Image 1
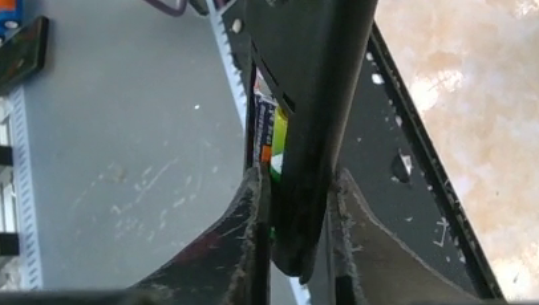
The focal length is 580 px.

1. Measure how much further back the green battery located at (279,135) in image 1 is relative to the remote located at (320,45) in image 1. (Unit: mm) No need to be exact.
By about 28 millimeters.
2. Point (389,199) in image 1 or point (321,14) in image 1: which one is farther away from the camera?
Point (389,199) in image 1 is more distant.
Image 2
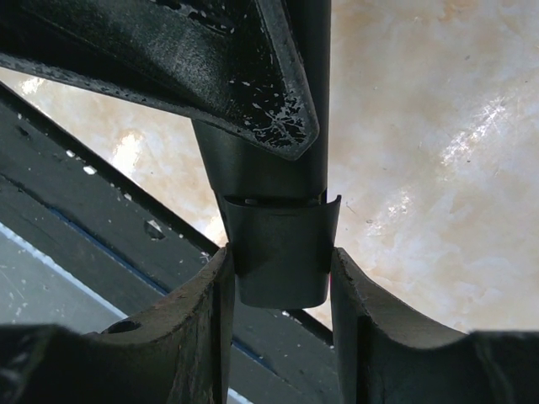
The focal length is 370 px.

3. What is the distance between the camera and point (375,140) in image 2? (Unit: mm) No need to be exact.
Depth: 204 millimeters.
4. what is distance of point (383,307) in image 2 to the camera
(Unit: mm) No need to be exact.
84 millimeters or so.
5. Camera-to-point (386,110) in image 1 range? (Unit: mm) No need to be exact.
It's about 378 millimeters away.
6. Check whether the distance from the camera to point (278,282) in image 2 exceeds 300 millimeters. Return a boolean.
False
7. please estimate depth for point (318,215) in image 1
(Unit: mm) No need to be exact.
About 127 millimeters.
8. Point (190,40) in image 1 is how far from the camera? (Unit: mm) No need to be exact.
Roughly 533 millimeters from the viewpoint.
